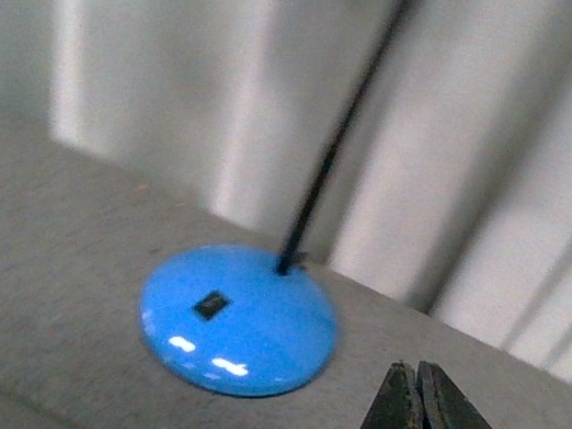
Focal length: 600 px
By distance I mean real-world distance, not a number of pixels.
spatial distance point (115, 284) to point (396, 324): 21.9cm
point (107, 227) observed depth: 48.6cm
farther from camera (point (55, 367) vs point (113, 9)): point (113, 9)
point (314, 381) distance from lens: 41.1cm
